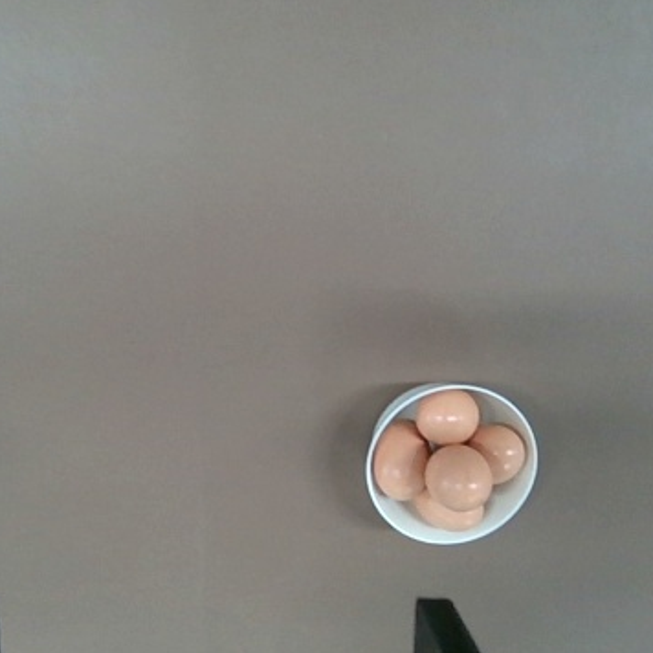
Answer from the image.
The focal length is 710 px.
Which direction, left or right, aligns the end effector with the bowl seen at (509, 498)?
Right

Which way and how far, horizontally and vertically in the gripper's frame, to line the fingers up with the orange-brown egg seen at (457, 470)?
5.6 in to the right, then 1.9 in down

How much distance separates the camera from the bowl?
~19.7 in

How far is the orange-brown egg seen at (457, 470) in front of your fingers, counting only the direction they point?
~11.4 in

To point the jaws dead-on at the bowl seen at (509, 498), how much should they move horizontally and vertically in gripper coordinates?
7.5 in to the right, then 3.1 in down

